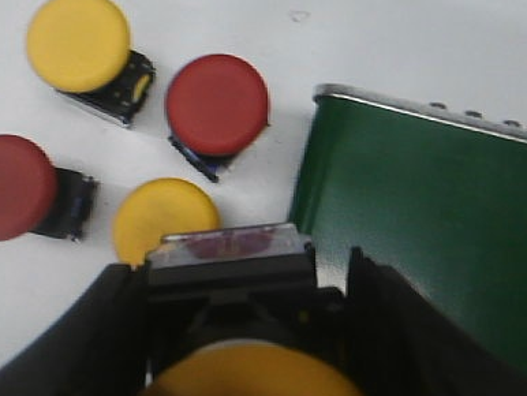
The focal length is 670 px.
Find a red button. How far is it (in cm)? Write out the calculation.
Pixel: (2, 185)
Endpoints: (1, 135), (1, 239)
Size in pixels = 239 - 135 = 104 px
Actual size ~ 3.7 cm
Depth = focal length * actual size / size in pixels = 670 * 3.7 / 104 = 23.8 cm
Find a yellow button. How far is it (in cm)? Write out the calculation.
Pixel: (77, 34)
Endpoints: (26, 42), (129, 42)
Size in pixels = 129 - 26 = 103 px
Actual size ~ 3.7 cm
Depth = focal length * actual size / size in pixels = 670 * 3.7 / 103 = 24.1 cm
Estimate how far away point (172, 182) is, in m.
0.239
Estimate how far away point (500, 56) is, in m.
0.321
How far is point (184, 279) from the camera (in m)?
0.119
